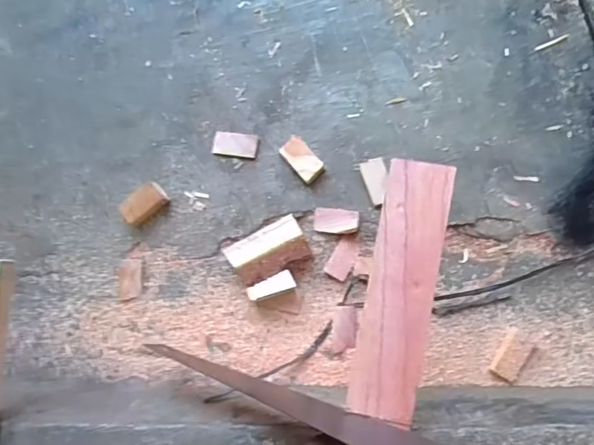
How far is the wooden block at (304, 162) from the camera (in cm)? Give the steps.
Endpoints: (286, 142), (317, 177)
Real size ≈ 5.9 cm
Size in pixels = √((317 − 286)² + (177 − 142)²) = 47 px
Focal length ≈ 500 px
Depth = focal length × real size ÷ size in pixels = 500 × 5.9 ÷ 47 = 62.8 cm
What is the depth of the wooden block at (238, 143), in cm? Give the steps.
Endpoints: (212, 142), (258, 147)
Real size ≈ 5.9 cm
Size in pixels = √((258 − 212)² + (147 − 142)²) = 46 px
Depth = focal length × real size ÷ size in pixels = 500 × 5.9 ÷ 46 = 64.1 cm
